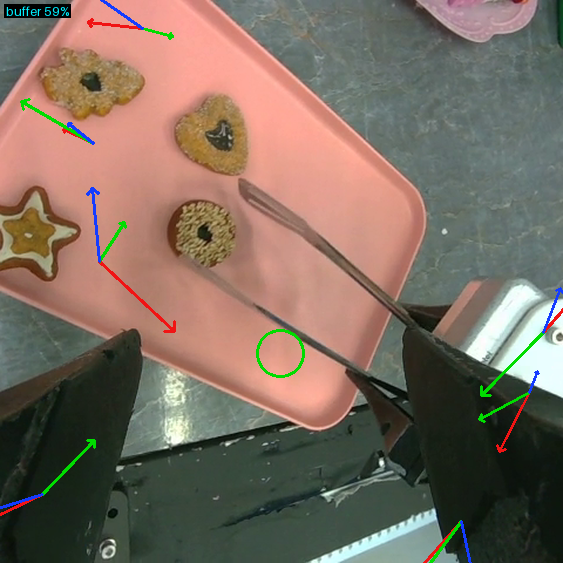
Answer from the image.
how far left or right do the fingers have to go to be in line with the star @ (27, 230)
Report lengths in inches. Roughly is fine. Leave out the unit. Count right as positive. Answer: -5
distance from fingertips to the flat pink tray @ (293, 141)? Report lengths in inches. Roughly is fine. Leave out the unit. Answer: 9
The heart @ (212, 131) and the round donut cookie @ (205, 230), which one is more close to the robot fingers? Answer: round donut cookie
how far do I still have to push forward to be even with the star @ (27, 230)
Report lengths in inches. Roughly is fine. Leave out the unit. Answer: 4
